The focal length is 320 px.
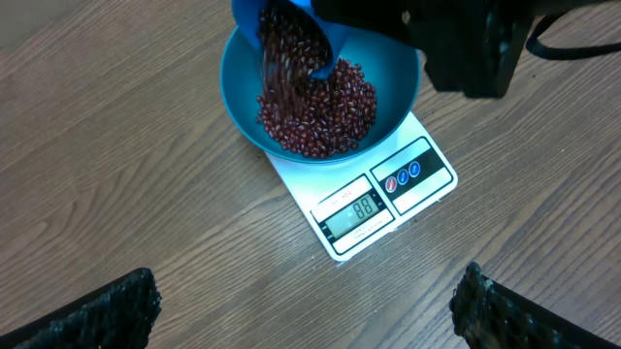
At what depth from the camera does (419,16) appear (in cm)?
10.7

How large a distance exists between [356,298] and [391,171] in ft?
0.433

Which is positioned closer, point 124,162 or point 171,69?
point 124,162

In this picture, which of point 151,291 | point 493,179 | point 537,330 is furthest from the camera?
point 493,179

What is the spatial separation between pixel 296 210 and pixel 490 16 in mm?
263

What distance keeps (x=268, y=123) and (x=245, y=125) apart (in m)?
0.032

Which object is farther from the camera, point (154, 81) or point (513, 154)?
point (154, 81)

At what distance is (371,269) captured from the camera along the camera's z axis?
318mm

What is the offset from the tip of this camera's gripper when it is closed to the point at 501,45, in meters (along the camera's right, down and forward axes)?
(0.068, -0.080, 0.015)

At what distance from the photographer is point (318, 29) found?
0.778ft

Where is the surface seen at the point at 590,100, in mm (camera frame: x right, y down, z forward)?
(306, -83, 343)

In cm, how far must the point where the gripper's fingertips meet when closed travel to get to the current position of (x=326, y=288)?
23.6

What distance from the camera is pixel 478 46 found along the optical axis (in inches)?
3.98

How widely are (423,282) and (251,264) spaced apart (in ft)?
0.573

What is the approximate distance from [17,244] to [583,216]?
60.8cm

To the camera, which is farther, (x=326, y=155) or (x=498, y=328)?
(x=326, y=155)

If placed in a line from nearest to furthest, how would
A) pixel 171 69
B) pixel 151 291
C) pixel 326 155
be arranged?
1. pixel 151 291
2. pixel 326 155
3. pixel 171 69

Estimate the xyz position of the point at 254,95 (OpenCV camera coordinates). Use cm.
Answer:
(-5.7, -8.0, 31.3)

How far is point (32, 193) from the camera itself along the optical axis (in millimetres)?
366

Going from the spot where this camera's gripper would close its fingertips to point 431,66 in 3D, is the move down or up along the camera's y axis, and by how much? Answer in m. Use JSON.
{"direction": "up", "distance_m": 0.077}

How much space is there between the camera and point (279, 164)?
32.8cm

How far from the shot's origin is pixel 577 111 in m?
0.341

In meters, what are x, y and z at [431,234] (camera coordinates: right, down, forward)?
(0.122, 0.060, 0.321)

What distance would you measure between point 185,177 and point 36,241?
18.2cm

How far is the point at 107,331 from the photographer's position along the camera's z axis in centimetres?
7.5

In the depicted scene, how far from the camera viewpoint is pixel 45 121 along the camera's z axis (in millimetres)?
388

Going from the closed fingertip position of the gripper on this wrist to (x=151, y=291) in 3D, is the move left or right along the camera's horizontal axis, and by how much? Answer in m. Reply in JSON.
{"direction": "left", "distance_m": 0.047}
